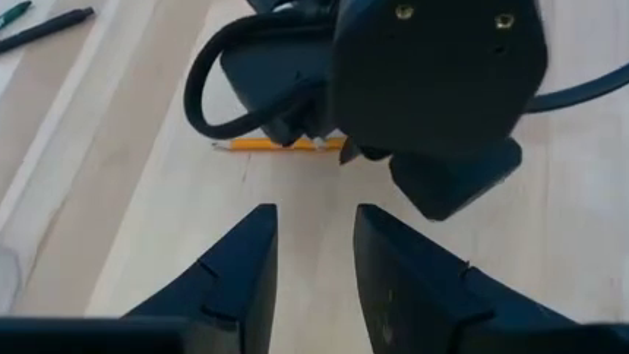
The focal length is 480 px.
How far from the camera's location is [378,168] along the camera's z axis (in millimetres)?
347

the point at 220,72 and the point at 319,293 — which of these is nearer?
the point at 319,293

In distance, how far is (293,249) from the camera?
0.324m

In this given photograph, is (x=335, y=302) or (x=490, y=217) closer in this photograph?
(x=335, y=302)

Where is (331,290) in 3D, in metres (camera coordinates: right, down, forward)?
(0.010, 0.073, 0.315)

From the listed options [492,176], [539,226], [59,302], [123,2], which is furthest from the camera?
[123,2]

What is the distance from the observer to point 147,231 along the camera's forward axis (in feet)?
1.072

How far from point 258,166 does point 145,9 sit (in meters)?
0.184

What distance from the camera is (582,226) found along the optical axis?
1.097 ft

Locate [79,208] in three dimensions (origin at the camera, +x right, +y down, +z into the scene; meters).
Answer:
(-0.170, 0.023, 0.332)

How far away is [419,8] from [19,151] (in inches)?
13.34

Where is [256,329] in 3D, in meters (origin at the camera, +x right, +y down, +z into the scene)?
(-0.009, 0.022, 0.071)

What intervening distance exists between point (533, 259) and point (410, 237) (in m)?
0.273

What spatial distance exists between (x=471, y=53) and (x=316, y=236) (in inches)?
8.32

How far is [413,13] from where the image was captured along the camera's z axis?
0.129m

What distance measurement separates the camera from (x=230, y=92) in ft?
1.210

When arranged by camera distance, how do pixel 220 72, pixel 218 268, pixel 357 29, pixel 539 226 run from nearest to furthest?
pixel 218 268
pixel 357 29
pixel 539 226
pixel 220 72

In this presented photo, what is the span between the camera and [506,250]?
0.327 m

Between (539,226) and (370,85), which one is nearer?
(370,85)

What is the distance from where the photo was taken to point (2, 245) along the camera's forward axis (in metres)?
0.321

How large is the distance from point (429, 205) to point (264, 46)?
0.368 ft

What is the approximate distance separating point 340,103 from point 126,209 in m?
0.236

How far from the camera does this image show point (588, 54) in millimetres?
384
